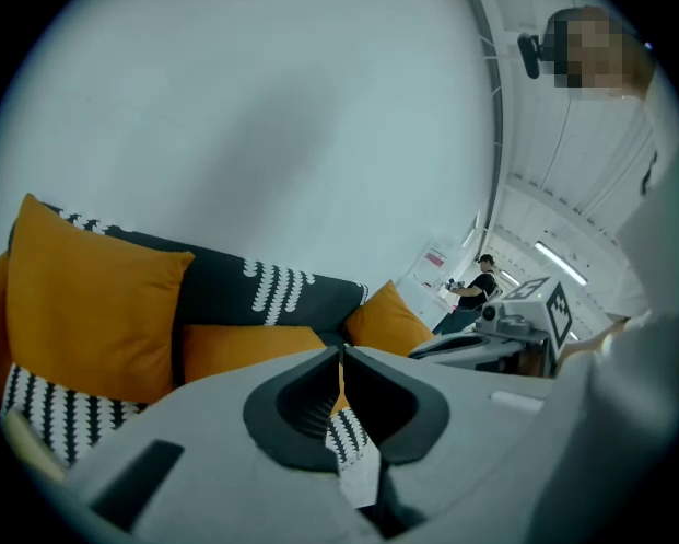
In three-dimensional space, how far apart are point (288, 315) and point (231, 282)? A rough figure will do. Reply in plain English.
In the real scene, point (288, 315) and point (231, 282) are separated by 0.27m, point to point.

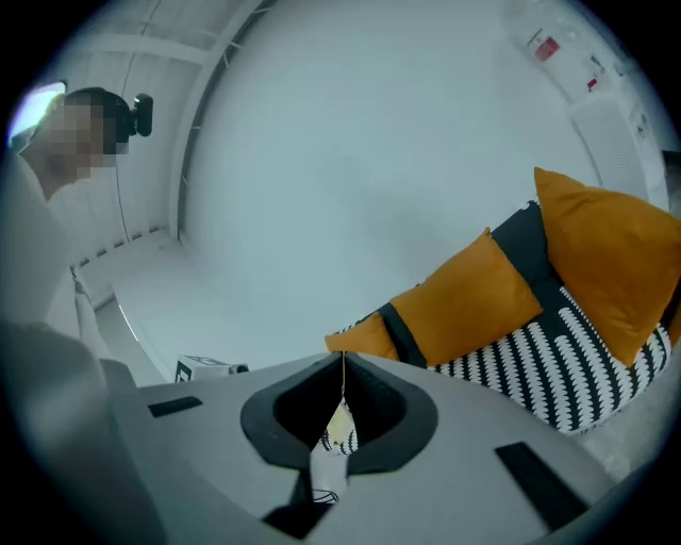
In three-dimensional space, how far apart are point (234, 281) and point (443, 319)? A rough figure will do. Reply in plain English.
In the real scene, point (234, 281) and point (443, 319) are separated by 1.80m, point to point.

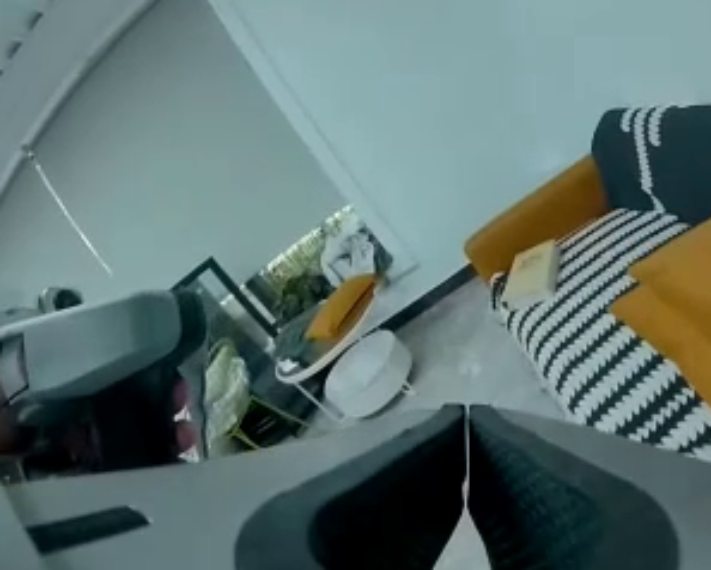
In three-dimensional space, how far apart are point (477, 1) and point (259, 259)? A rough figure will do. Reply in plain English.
In the real scene, point (477, 1) and point (259, 259) are separated by 1.86m, point to point.

